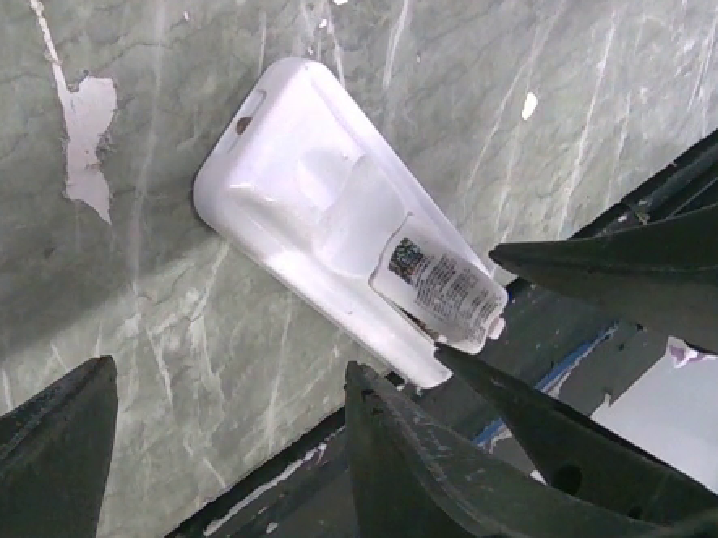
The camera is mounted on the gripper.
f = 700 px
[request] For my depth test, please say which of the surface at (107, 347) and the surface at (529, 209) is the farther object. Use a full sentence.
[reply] Of the surface at (107, 347) and the surface at (529, 209), the one farther from the camera is the surface at (529, 209).
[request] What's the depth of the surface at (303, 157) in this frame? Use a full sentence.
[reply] The range from the camera to the surface at (303, 157) is 17.4 centimetres.
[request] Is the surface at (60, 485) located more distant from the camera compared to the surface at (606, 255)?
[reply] no
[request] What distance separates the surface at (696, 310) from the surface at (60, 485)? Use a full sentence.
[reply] A string stretched from the surface at (696, 310) to the surface at (60, 485) would measure 13.8 centimetres.
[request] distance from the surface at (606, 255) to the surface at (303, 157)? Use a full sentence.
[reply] The actual distance between the surface at (606, 255) and the surface at (303, 157) is close to 7.6 centimetres.
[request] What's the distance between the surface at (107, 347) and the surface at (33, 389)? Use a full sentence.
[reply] The real-world distance between the surface at (107, 347) and the surface at (33, 389) is approximately 2.1 centimetres.
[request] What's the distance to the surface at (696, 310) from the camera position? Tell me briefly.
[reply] The surface at (696, 310) is at a depth of 16.6 centimetres.
